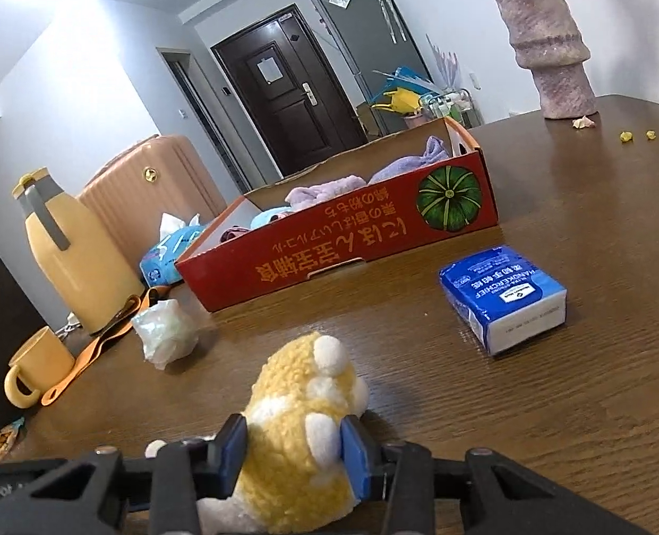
> Between point (354, 409) and point (319, 458), which is at greater depth?
Point (354, 409)
> Distance from point (512, 205) to point (506, 329), in cm?
20.3 cm
> Identify whichever of point (567, 383) and point (506, 329) lies farther from the camera.
Point (506, 329)
> At what distance from the camera does point (512, 205) appear, in cm?
35.2 cm
> Tell me how far into the scene point (400, 83) sits, measured from the camera. I need it in cm.
251.2 cm
> Can you measure point (400, 83) to point (354, 409), in cm?
276.6 cm
> Could you estimate how far point (392, 92) is from the camera, in cm?
264.6 cm
